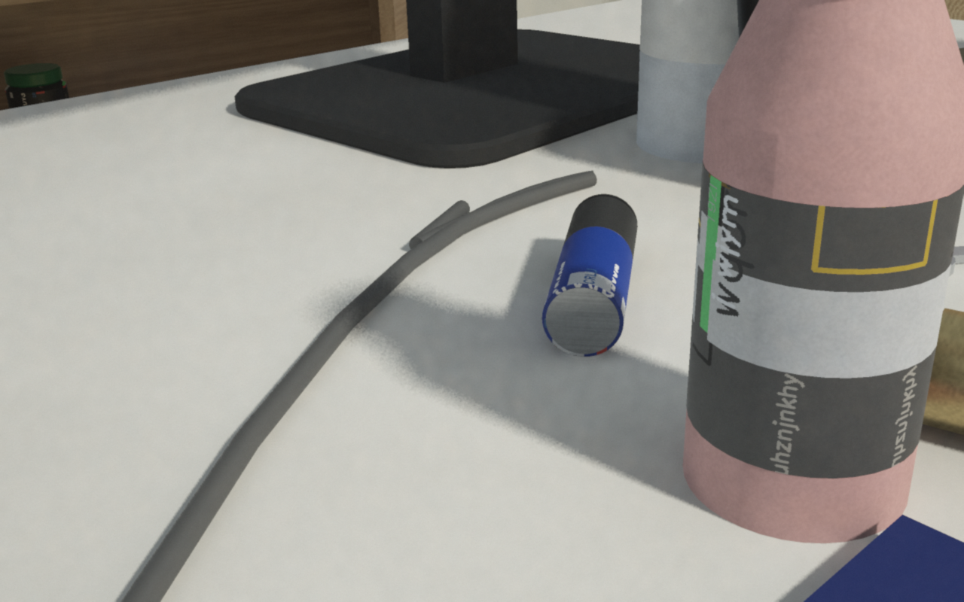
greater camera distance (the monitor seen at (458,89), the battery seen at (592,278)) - the monitor
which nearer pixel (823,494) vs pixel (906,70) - pixel (906,70)
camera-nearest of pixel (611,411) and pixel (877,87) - pixel (877,87)
